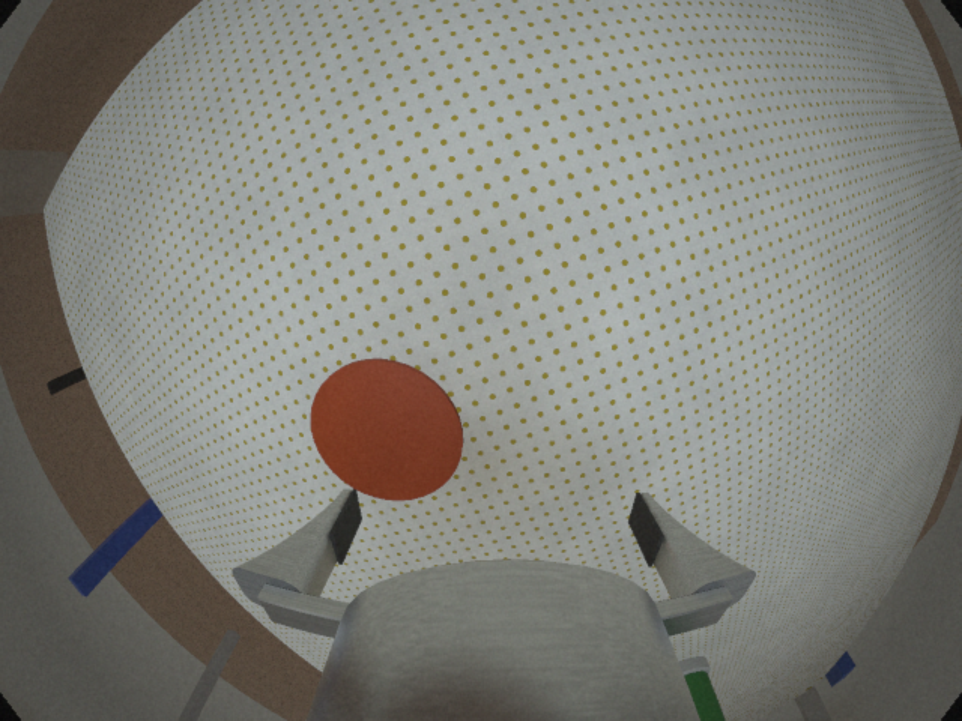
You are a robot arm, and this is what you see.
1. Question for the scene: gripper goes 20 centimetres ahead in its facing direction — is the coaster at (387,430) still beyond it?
no
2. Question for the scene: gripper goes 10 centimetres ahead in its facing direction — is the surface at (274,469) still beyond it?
no
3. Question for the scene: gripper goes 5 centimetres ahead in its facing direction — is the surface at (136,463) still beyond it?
yes
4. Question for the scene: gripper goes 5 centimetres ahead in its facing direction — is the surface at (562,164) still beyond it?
yes
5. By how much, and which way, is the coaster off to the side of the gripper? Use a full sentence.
The lateral shift required before the jaws line up with the coaster is 5.7 centimetres left.
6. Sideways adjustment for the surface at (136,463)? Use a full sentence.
The side offset from the fingertips to the surface at (136,463) works out to 32.4 centimetres left.
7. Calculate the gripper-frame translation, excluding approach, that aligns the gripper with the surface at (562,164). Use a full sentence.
The sideways and vertical offset from the gripper's axis to the surface at (562,164) is 3.1 centimetres right and 12.7 centimetres up.
